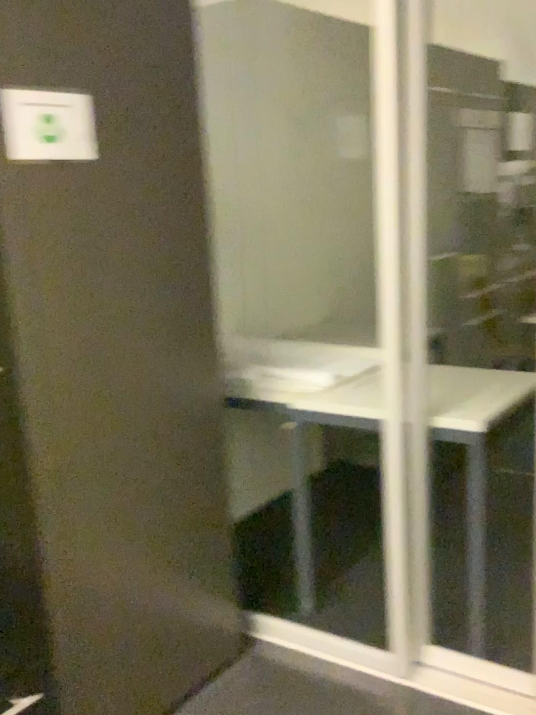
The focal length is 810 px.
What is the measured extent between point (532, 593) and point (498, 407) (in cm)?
51

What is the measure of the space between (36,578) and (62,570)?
0.06m

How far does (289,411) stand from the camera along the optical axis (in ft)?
8.21

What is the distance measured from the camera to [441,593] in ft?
8.45

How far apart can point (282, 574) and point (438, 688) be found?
2.62ft

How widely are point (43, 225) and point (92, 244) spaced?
0.44ft

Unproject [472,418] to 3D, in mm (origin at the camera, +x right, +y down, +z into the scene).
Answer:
(556, 167, 2207)

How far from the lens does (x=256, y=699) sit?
2.21 meters

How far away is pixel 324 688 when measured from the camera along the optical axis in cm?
225

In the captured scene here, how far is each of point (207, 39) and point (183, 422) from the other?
1687mm

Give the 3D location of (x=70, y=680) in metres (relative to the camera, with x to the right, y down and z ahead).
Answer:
(-0.44, 0.72, 1.82)

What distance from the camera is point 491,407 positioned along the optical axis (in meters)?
2.28

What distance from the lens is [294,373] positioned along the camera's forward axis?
2.72 m

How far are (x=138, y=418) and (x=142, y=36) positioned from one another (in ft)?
3.10

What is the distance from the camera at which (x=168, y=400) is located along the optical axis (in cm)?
213

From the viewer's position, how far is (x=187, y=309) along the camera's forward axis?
2121 millimetres

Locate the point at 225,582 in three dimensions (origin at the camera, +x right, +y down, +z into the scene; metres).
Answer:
(-0.13, 0.68, 2.46)

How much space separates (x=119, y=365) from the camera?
6.34ft
